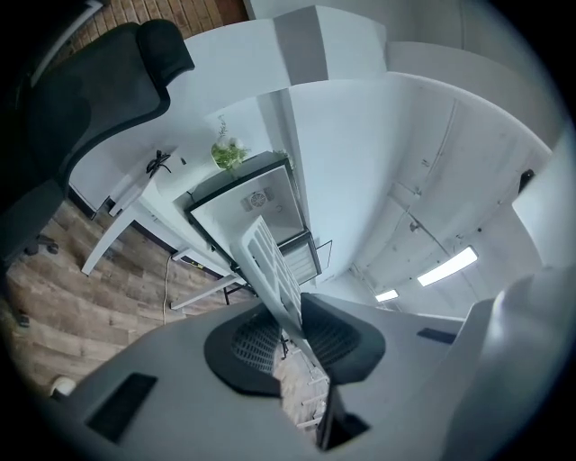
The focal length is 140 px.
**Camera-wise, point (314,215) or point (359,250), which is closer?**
Point (314,215).

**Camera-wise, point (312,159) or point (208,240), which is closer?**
Point (208,240).

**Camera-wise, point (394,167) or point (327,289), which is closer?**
Point (394,167).

